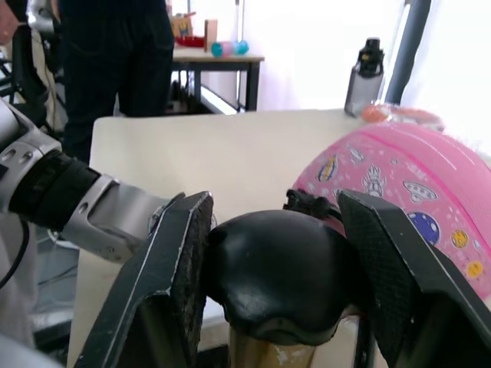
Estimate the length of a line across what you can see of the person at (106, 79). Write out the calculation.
Real size: about 37.7 cm
Endpoints: (64, 81), (170, 78)
Apparent size = sqrt((170 - 64)^2 + (81 - 78)^2) = 106 px
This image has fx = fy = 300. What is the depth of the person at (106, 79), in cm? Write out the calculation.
Distance = focal length * real size / apparent size = 300 * 37.7 / 106 = 106.7 cm
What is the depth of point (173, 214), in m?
0.075
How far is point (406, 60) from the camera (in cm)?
89.2
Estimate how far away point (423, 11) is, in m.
0.839
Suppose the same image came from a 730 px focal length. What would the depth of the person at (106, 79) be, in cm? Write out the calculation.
Distance = focal length * real size / apparent size = 730 * 37.7 / 106 = 259.6 cm
